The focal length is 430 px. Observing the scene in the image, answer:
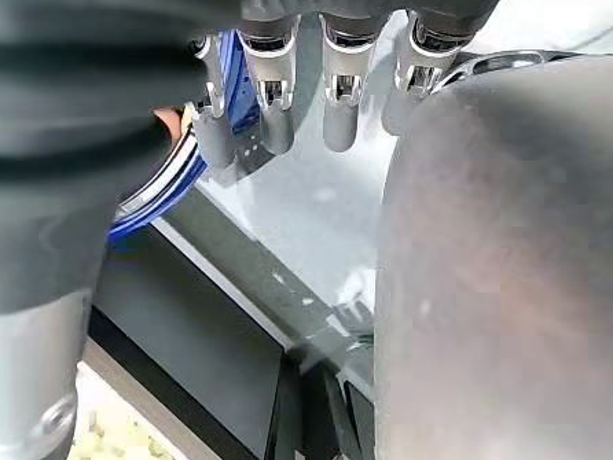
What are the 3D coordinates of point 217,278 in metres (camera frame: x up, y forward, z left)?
(-0.090, 0.803, 0.165)

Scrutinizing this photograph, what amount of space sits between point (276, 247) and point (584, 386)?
0.723m

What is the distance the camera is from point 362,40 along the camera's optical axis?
5.08 inches

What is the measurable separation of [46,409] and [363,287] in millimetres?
740

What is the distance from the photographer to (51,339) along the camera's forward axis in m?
0.062

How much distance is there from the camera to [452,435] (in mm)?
80

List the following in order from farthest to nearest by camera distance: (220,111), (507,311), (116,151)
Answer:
(220,111) > (507,311) > (116,151)

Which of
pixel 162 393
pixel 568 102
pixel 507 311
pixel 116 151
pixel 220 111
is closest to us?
pixel 116 151

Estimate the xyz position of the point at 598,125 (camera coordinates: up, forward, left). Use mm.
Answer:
(23, 98, -64)

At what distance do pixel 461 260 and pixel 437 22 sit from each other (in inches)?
2.21

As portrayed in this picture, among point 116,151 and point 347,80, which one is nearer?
point 116,151

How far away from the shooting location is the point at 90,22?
0.046 meters

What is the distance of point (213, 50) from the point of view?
0.127m

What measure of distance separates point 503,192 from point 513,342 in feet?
0.112

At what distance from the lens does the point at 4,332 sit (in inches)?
2.21

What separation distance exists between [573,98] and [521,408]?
78mm

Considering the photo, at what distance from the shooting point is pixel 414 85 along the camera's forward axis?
5.91 inches

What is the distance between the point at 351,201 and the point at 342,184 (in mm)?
32

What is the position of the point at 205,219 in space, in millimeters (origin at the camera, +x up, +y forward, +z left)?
(19, 774, 180)

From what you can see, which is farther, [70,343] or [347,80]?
[347,80]

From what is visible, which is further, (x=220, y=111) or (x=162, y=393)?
(x=162, y=393)

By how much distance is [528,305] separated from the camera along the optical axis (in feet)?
0.260

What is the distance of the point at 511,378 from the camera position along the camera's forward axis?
0.075m
